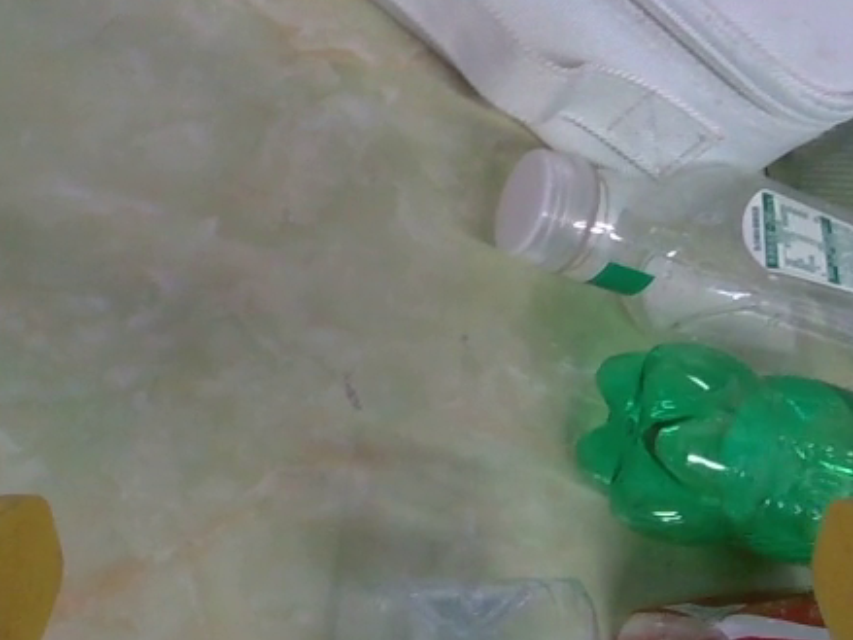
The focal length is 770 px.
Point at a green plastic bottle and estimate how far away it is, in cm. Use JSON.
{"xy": [708, 454], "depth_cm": 21.6}
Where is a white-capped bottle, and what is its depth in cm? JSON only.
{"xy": [725, 259], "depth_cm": 25.1}
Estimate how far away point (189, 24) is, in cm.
26.8
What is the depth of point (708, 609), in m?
0.22
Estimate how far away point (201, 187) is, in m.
0.24
